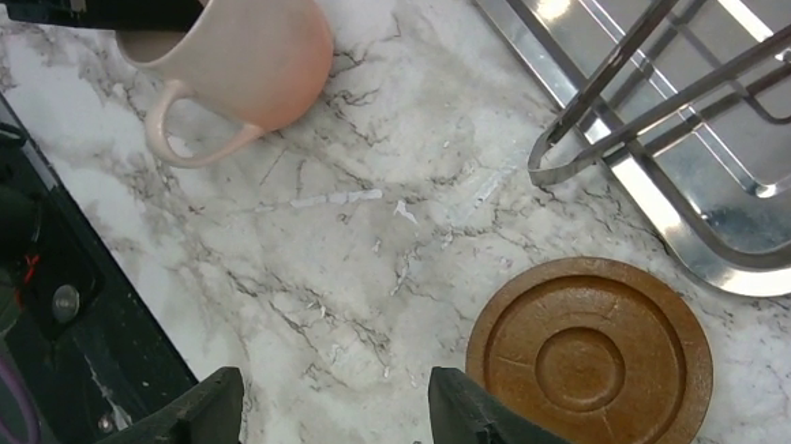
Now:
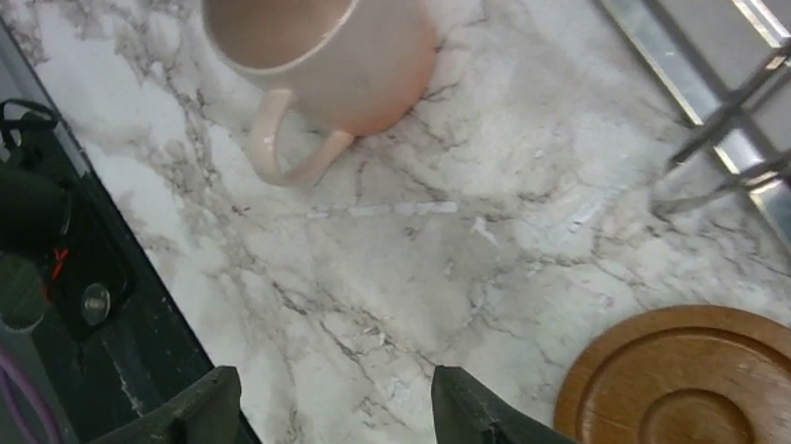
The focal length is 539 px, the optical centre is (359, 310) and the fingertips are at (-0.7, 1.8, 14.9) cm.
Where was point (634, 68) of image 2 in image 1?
[518, 70]
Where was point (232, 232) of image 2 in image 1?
[190, 229]
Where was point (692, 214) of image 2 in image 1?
[569, 185]
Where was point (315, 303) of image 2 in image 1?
[265, 285]
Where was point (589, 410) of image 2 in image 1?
[495, 354]
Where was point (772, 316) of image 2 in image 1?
[634, 263]
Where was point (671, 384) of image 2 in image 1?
[558, 325]
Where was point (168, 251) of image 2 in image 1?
[132, 251]
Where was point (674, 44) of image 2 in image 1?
[544, 48]
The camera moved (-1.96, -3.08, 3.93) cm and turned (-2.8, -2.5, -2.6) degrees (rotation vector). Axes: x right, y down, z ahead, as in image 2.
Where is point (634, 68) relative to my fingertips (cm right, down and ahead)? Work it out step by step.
Same point in image 1: (518, 70)
Lens distortion: small
With the camera's turn undone = (518, 70) rotated by (2.8, 2.5, 2.6) degrees = (560, 42)
Disparity in x = 560 − 634 = -74 px
Pixels from centre = 560 − 359 = 201 px
Depth = (focal length × move right − pixels from centre × move ahead) / disparity = (539 × (-1.96) − 201 × 3.93) / (-74) = (-1056.44 − 789.93) / (-74) = -1846.37 / (-74) = 25.0 cm
Right of the camera ≈ 12.9 cm
Down from the camera ≈ -11.4 cm
From the fingertips = (right, down, depth) − fingertips = (12.9, -11.4, 25.0) − (-0.7, 1.8, 14.9) = (13.6, -13.2, 10.1) cm
Between the fingers? no
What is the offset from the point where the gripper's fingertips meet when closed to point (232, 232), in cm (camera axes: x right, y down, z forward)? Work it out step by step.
Same point in image 1: (190, 229)
Lens distortion: small
With the camera's turn undone = (190, 229) rotated by (2.8, 2.5, 2.6) degrees = (219, 196)
Disparity in y = 196 − 232 = -36 px
Pixels from centre = 196 − 310 = -114 px
Depth = (focal length × move down − pixels from centre × move ahead) / disparity = (539 × (-3.08) − (-114) × 3.93) / (-36) = (-1660.12 − (-448.02)) / (-36) = -1212.1 / (-36) = 33.7 cm
Right of the camera = (x − centre x) × depth / focal length = (232 − 359) × 33.7 / 539 = -7.9 cm
Down from the camera = (y − centre y) × depth / focal length = (232 − 310) × 33.7 / 539 = -4.9 cm
From the fingertips = (right, down, depth) − fingertips = (-7.9, -4.9, 33.7) − (-0.7, 1.8, 14.9) = (-7.2, -6.7, 18.8) cm
Between the fingers? no
